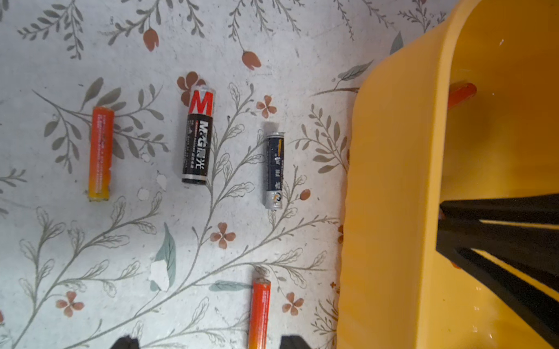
Q: Tell me the distance from the viewpoint to the spot at <389, 183>. Answer in centimetres.
A: 15.0 cm
Q: Tell me the distance from the viewpoint to the spot at <56, 56>. Answer in centimetres.
A: 11.9 cm
Q: Tell me the distance from the viewpoint to the spot at <512, 33>. Answer in centimetres.
A: 19.1 cm
Q: Tell me the distance from the viewpoint to the spot at <199, 347>. Answer in centimetres.
A: 14.5 cm
Q: Tell me the distance from the viewpoint to the spot at <115, 20>. Answer in centimetres.
A: 13.2 cm
Q: Tell me the distance from the viewpoint to the spot at <209, 16>. Answer in centimetres.
A: 15.5 cm
Q: Estimate how far from the lens the spot at <443, 42> is. Answer in centimetres.
A: 12.8 cm
Q: In three-dimensional space, how far apart are the spot at <56, 56> and the spot at <115, 20> (centimetres)?
A: 3.4 cm
